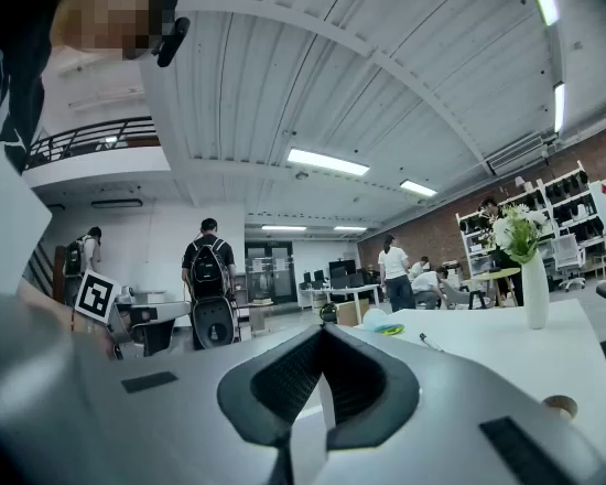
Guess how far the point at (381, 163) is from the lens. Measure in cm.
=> The point at (381, 163) has a depth from the camera of 261.7 cm.
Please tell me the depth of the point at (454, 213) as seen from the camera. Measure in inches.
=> In camera coordinates, the point at (454, 213) has a depth of 131.5 in.
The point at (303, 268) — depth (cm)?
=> The point at (303, 268) lies at roughly 508.2 cm from the camera.
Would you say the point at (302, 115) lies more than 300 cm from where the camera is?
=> no
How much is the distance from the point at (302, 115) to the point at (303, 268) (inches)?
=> Going straight from the point at (302, 115) to the point at (303, 268) covers 160.9 in.
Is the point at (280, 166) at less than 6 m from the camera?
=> yes
